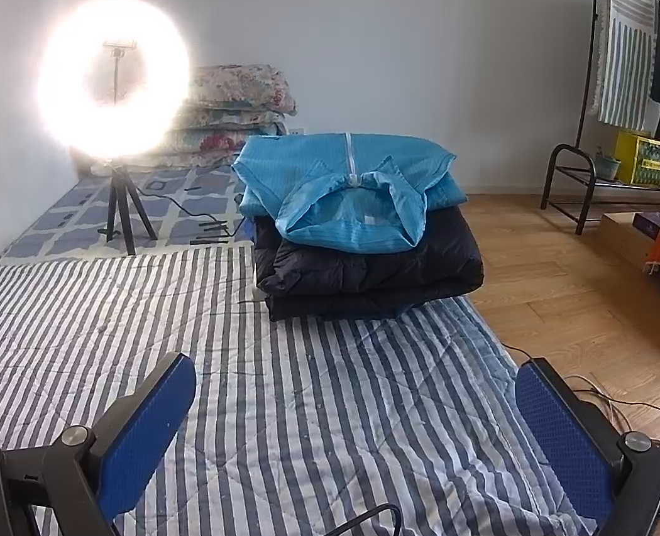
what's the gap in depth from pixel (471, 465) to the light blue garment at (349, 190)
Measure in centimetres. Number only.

19.9

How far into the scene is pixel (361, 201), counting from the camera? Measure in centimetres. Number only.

51.3

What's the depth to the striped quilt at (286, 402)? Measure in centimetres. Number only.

41.0

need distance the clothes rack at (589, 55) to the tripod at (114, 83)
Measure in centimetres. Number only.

214.4

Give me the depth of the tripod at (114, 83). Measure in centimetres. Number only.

60.3

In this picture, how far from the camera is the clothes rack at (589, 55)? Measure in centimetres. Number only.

147.4

